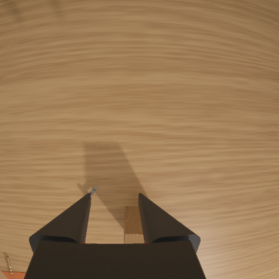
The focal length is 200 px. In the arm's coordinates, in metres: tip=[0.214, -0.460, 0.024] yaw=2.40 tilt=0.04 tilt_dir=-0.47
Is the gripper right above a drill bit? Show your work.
Drill bit: at (9, 264)
Where the gripper would land: (117, 156)
Gap right in the picture ≈ -0.228 m
Gap up in the picture ≈ -0.251 m
Picture right, in the arm's axes = (cos(yaw), sin(yaw)) = (cos(2.40), sin(2.40)) = (-0.737, 0.675)
Picture up, in the arm's axes = (-sin(yaw), cos(yaw)) = (-0.675, -0.737)
Move = gap right × picture right + gap up × picture up = -0.228 × (-0.737, 0.675) + (-0.251) × (-0.675, -0.737) = (0.337, 0.031) m
New position = tip + move = (0.214, -0.460) + (0.337, 0.031) = (0.551, -0.429) m
Distance to move = √(0.337² + 0.031²) = 0.338 m
Lined up (within 0.02 m)? 0.338 ≥ 0.02, so no
